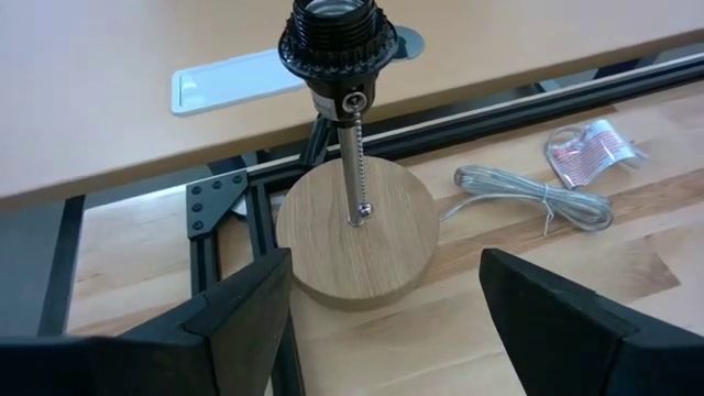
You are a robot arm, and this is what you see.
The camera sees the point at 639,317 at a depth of 0.06 metres.
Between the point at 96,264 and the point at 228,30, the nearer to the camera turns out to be the point at 96,264.
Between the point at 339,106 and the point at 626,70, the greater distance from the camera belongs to the point at 626,70.
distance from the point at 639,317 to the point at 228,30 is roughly 0.58 metres
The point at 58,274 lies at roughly 1.17 metres from the camera.
